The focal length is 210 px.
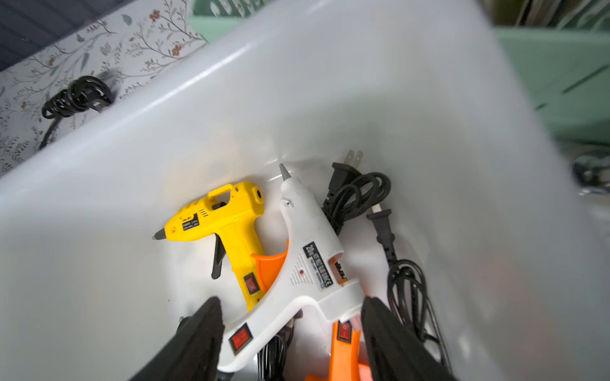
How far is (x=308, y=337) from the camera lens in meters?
0.19

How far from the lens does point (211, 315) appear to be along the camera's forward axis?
0.272 feet

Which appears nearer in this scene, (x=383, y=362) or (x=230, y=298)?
(x=383, y=362)

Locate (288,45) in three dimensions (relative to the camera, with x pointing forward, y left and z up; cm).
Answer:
(10.2, 0.3, 6.3)

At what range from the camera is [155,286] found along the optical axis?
23.1 centimetres

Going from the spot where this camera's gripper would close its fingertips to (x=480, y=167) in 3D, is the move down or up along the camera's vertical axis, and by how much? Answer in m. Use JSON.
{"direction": "up", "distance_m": 0.056}

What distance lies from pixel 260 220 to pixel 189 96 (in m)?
0.13

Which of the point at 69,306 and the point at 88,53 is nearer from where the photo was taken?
the point at 69,306

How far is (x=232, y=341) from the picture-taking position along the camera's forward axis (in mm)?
139

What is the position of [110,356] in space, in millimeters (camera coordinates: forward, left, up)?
(183, 158, -136)

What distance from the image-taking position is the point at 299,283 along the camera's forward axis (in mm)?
139

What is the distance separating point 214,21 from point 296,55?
97 millimetres

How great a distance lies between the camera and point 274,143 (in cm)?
17.3

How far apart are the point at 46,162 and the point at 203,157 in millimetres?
91

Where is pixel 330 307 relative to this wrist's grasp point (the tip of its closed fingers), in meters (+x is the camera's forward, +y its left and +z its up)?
(0.033, -0.020, -0.017)

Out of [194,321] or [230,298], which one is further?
[230,298]

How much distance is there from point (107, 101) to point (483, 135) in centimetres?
43.1

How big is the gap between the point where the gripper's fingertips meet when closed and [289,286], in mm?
47

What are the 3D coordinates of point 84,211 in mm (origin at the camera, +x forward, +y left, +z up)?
(179, 178, -20)

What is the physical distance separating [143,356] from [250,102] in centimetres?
24.3

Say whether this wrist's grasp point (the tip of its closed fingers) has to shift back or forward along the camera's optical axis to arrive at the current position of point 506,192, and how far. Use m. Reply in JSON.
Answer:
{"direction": "back", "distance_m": 0.031}

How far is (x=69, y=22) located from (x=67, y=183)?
0.47 m

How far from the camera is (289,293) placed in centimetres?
13.9

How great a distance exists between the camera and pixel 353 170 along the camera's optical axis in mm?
170

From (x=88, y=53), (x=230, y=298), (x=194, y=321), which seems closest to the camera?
(x=194, y=321)

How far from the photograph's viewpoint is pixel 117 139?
0.425ft

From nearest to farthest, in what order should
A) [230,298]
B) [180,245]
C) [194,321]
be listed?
[194,321], [230,298], [180,245]
